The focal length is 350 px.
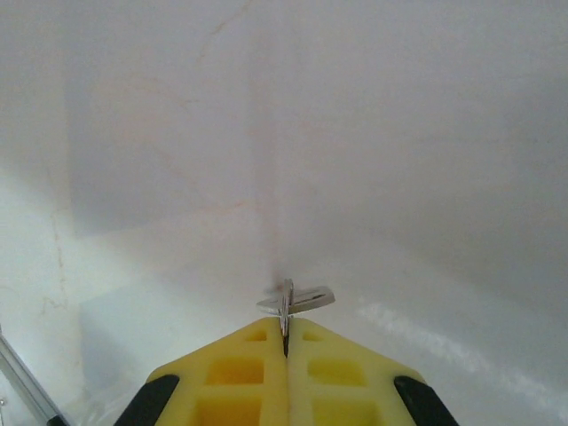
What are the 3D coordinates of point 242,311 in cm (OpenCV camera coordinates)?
(-1.9, 4.6, 16.3)

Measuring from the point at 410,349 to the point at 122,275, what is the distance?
183mm

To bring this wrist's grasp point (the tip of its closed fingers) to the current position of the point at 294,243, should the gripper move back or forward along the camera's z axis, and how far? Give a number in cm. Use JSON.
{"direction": "forward", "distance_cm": 4.4}

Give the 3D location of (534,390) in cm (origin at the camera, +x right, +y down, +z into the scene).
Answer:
(7.1, 5.0, 9.7)

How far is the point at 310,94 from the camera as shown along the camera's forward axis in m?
0.121

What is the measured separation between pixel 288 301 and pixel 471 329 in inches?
2.60

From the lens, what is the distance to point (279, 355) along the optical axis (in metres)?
0.071

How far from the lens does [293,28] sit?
11.9 centimetres

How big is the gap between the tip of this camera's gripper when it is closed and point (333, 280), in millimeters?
41

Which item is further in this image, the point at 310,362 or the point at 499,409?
the point at 499,409

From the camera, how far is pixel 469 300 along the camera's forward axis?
0.337 feet

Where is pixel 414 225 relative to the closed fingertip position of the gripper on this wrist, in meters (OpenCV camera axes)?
(0.040, -0.030, 0.014)

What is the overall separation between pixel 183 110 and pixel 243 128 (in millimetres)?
38

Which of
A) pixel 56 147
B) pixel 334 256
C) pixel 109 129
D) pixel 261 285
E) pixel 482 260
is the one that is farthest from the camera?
pixel 56 147

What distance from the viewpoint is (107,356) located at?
0.871 feet

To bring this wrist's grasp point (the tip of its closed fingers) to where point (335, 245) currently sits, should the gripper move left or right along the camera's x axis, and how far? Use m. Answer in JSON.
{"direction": "right", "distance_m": 0.018}

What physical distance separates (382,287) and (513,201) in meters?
0.047

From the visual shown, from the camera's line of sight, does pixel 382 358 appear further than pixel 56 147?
No

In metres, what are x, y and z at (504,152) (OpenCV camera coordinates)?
(0.058, -0.016, 0.091)

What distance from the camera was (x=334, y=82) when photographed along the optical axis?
0.115 metres

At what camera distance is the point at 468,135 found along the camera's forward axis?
95mm

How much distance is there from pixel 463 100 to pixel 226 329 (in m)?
0.141

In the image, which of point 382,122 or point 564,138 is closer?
point 564,138

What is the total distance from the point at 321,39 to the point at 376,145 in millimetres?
40

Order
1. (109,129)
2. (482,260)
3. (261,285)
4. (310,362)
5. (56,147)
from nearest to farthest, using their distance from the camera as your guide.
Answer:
1. (310,362)
2. (482,260)
3. (261,285)
4. (109,129)
5. (56,147)

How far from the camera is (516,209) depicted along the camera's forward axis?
91 mm

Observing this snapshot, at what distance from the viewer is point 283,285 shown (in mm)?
145
